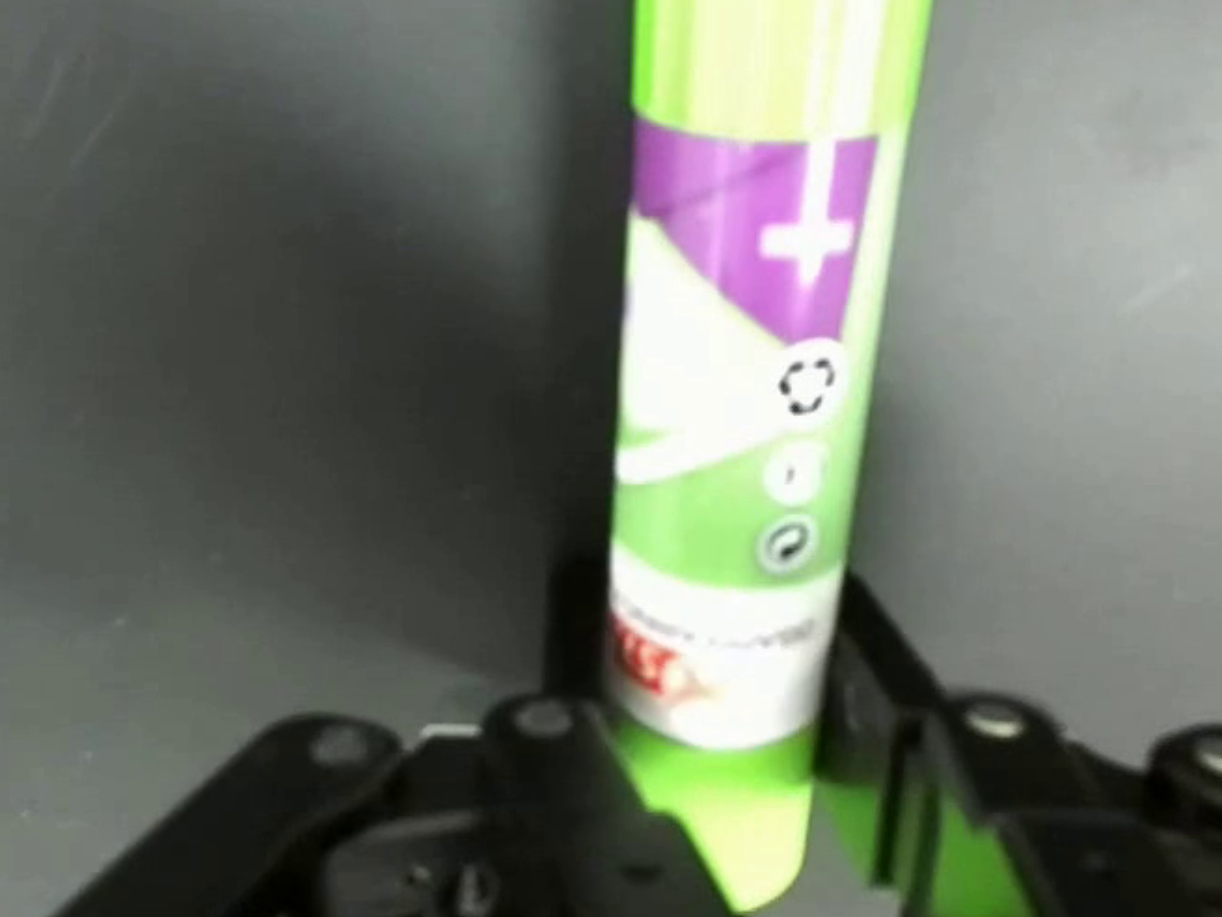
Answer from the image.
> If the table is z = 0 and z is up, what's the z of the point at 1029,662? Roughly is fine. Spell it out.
zero centimetres
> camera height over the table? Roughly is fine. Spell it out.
fourteen centimetres
